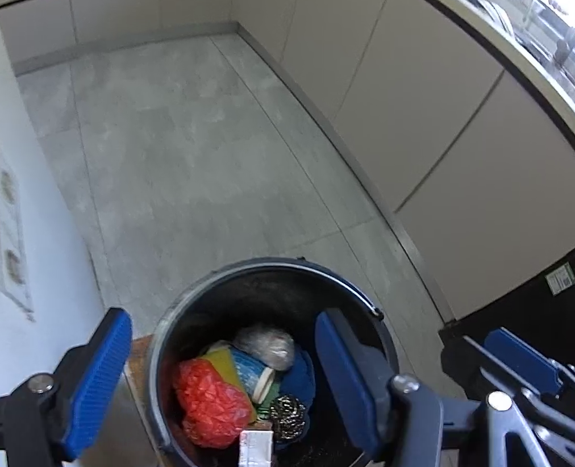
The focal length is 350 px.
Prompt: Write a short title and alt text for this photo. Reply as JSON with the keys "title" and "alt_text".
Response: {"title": "Gripper Above a Black Bin", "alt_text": "Blue-padded gripper fingers above a round black bin holding a red plastic bag and other items, on a grey tiled floor beside pale cabinets."}

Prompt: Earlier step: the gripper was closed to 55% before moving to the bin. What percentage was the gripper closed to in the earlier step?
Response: 55%

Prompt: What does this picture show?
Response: It shows a gripper with blue pads over an open black bin of mixed items, on a tiled floor next to pale cabinets.

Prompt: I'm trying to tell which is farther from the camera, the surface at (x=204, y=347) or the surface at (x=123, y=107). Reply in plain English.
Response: The surface at (x=123, y=107), I'd say.

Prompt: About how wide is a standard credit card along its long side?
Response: About 8.6 cm

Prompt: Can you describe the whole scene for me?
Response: The camera looks down at a grey tiled floor with pale cabinets along the right and far sides and a white surface on the left. A round black bin sits on the floor with a crumpled red plastic bag and other mixed items inside. Black gripper parts with blue pads reach in from the lower edges.

